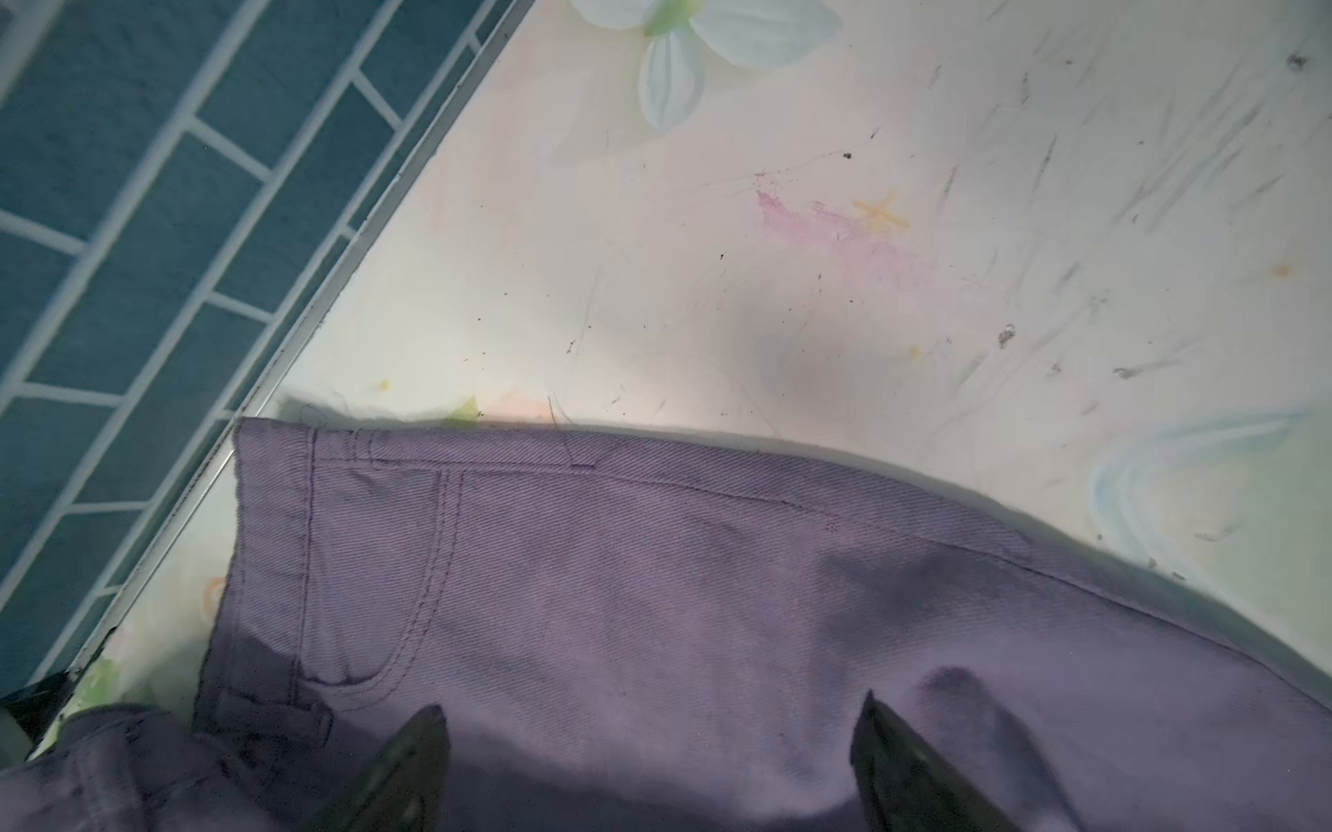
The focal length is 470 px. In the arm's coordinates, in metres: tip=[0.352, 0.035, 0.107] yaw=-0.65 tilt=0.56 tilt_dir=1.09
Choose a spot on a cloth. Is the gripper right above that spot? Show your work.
Cloth: pixel (649, 611)
Spot straight below the gripper: (679, 589)
Gap right in the picture ~ -0.013 m
Gap up in the picture ~ -0.008 m
Picture right, in the arm's axes = (cos(yaw), sin(yaw)) = (cos(-0.65), sin(-0.65)) = (0.796, -0.605)
Picture up, in the arm's axes = (-sin(yaw), cos(yaw)) = (0.605, 0.796)
Move = gap right * picture right + gap up * picture up = -0.013 * (0.796, -0.605) + (-0.008) * (0.605, 0.796) = (-0.015, 0.001) m
Goal = tip + move = (0.352, 0.035) + (-0.015, 0.001) = (0.337, 0.036) m
Distance to move = sqrt((-0.015)**2 + 0.001**2) = 0.015 m
Lined up (within 0.02 m)? 0.015 < 0.02, so yes
